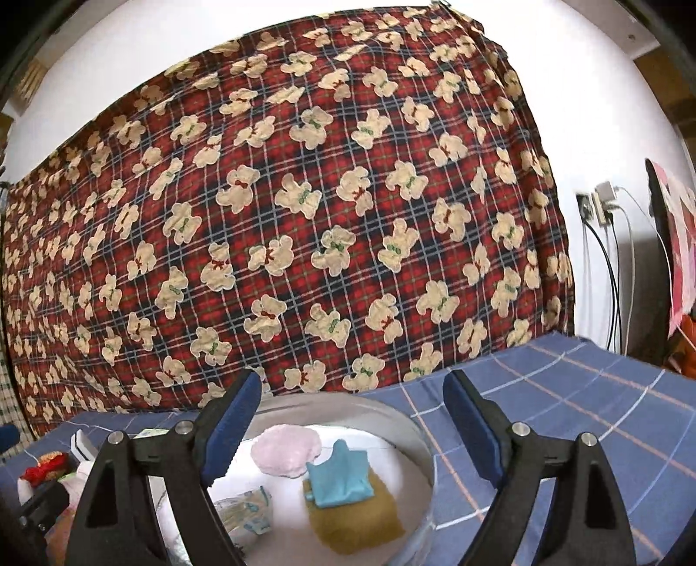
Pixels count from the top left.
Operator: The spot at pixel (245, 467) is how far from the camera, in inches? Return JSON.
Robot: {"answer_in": 9.7}
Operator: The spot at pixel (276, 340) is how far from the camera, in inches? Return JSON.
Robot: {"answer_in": 16.2}
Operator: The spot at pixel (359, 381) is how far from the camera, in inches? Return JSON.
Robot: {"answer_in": 17.4}
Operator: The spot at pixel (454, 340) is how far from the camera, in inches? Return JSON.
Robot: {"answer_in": 17.4}
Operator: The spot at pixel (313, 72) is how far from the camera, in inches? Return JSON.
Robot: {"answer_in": 14.4}
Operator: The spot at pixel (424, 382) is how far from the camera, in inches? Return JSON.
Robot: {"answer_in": 16.2}
